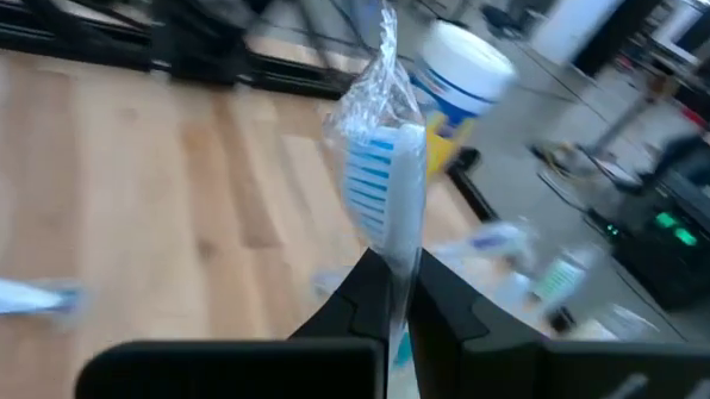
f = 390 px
estimated depth of the wrapped toothbrush at (x=384, y=170):
9.1 cm
spatial distance the wrapped toothbrush at (x=384, y=170) to the point at (x=441, y=236):
44.1 cm
farther target (the point at (x=113, y=138), the point at (x=590, y=172)):
the point at (x=590, y=172)
the point at (x=441, y=236) distance to camera:
51.5 cm
depth reading for the point at (x=2, y=273):
27.8 cm
